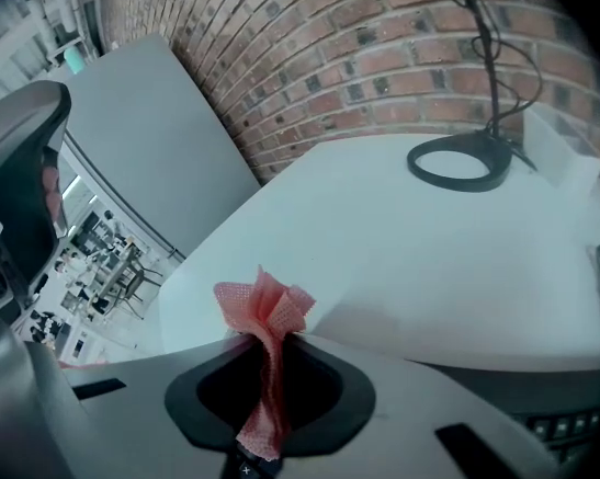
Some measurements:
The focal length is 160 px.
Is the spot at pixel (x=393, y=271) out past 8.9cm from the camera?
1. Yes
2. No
1. Yes
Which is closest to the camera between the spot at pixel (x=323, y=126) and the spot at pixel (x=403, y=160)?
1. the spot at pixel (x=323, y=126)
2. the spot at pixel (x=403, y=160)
2. the spot at pixel (x=403, y=160)
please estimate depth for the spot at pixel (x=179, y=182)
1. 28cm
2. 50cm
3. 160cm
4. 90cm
2. 50cm
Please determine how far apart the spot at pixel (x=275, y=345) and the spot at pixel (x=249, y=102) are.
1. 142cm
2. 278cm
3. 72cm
3. 72cm
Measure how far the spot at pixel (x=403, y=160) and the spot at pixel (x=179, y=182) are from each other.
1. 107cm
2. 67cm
2. 67cm
